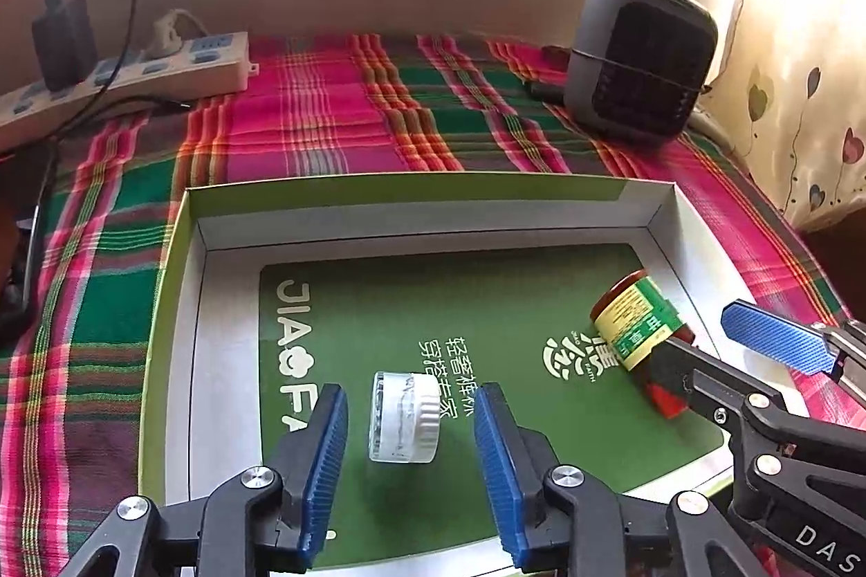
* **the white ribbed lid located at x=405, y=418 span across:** 2 cm
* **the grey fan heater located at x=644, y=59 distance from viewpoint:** 24 cm
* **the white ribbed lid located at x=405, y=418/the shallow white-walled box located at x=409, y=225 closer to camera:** the white ribbed lid
